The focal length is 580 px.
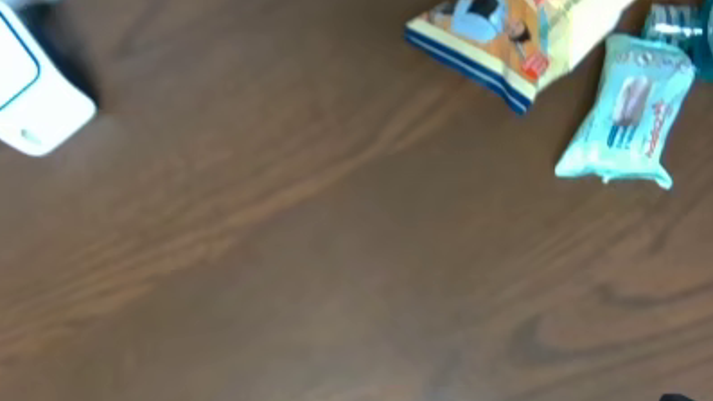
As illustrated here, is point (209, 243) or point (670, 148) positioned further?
point (209, 243)

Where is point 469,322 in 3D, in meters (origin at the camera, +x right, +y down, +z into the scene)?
(0.093, 0.101, 0.478)

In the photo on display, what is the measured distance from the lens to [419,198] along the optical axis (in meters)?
0.51

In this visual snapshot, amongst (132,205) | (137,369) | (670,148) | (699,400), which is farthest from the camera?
(132,205)

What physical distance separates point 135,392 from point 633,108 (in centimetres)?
49.0

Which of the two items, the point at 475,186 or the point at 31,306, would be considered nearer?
the point at 475,186

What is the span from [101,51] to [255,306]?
0.33 metres

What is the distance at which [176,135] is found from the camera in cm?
57.9

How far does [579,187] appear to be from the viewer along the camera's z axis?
0.48 m

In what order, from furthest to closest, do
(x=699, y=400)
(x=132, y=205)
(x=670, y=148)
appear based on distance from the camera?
(x=132, y=205) → (x=670, y=148) → (x=699, y=400)

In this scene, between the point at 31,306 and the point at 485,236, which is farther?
the point at 31,306

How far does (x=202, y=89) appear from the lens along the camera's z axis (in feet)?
1.92

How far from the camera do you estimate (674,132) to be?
0.48 meters

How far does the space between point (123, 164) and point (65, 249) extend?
4.07 inches

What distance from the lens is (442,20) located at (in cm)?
49.4

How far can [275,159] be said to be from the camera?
0.55 metres

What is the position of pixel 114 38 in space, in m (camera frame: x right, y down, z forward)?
(-0.258, -0.171, 0.623)

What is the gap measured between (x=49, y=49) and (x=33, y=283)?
25.7 cm

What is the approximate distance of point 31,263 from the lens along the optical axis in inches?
22.88

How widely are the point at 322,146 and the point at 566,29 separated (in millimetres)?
229

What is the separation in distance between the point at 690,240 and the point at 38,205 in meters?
0.61

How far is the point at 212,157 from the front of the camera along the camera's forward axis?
0.56m

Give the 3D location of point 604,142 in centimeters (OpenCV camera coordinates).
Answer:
(19.0, -4.3, 45.8)
